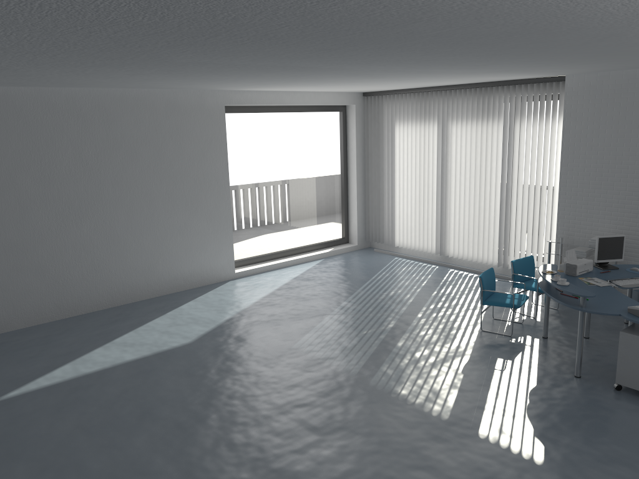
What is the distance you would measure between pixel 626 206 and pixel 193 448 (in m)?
6.44

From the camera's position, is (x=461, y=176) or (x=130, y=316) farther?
(x=461, y=176)

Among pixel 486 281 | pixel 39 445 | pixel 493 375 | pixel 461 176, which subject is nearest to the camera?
pixel 39 445

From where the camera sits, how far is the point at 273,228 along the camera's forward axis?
34.5 ft

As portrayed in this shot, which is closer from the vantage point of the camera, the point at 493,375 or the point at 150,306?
the point at 493,375

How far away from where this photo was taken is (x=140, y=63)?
491 cm

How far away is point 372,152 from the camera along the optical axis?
36.5 ft

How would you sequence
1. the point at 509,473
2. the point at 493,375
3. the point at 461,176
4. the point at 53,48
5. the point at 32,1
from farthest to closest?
the point at 461,176 > the point at 493,375 > the point at 509,473 > the point at 53,48 > the point at 32,1

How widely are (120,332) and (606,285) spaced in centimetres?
600

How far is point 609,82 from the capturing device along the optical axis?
7.52 m

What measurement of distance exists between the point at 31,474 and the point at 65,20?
3.45m

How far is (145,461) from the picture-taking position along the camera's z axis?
14.7ft

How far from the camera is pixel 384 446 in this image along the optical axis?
4.58 m

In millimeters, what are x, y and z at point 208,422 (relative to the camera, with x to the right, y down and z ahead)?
(-1013, 1665, 5031)

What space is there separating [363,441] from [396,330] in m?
2.58

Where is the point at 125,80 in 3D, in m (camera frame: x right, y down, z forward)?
(-2.35, -1.92, 6.68)

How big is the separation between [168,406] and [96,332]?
2.54 metres

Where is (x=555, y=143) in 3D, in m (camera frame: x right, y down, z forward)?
(3.57, -1.46, 8.40)

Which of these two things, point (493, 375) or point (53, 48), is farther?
point (493, 375)

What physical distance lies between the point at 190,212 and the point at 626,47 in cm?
644

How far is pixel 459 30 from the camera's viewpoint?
3601 mm

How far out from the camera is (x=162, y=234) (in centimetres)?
872

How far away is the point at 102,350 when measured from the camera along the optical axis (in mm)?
6748
